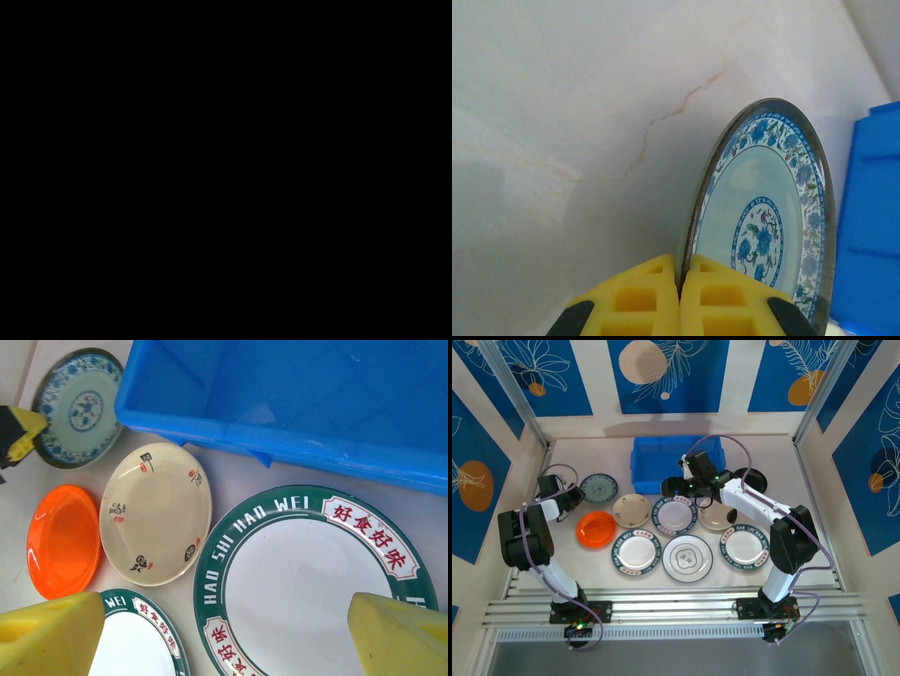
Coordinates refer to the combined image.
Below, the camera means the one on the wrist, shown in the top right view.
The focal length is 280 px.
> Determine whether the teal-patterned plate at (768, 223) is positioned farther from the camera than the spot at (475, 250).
Yes.
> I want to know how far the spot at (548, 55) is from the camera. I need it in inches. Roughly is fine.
5 in.
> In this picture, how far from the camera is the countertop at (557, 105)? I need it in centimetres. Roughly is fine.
12 cm.
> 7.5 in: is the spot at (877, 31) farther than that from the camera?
Yes.
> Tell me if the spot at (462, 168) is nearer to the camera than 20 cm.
Yes.
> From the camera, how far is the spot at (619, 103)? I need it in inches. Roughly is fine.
5 in.
